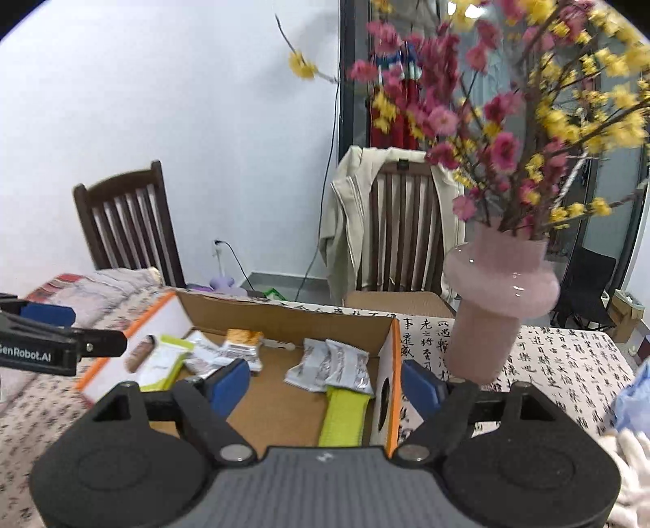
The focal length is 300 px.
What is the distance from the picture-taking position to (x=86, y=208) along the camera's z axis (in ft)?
2.100

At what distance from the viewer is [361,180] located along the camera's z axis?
0.951 metres

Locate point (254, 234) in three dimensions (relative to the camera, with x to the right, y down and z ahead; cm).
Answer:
(-42.5, -35.1, 174.3)

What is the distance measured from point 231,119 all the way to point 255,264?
2.935ft

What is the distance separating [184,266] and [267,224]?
62.8 centimetres

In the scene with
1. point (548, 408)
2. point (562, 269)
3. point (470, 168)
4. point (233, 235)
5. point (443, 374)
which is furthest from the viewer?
point (562, 269)

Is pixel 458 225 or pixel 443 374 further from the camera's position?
pixel 458 225

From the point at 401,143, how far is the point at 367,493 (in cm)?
118.2

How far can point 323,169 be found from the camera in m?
1.538

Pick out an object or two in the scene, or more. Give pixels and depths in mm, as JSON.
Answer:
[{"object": "lime packet", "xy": [345, 414], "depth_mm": 280}, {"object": "white packets", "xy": [336, 367], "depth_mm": 332}]

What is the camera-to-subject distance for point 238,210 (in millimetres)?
1645

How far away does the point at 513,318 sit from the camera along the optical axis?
0.928ft

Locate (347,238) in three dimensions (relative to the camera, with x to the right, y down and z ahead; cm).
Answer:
(7.3, -18.7, 102.2)

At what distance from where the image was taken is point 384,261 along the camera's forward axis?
110.0cm

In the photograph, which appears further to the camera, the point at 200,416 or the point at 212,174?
the point at 212,174

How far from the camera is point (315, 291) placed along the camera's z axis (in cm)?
178.6

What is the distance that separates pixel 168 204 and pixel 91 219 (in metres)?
0.414

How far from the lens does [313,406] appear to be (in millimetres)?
314
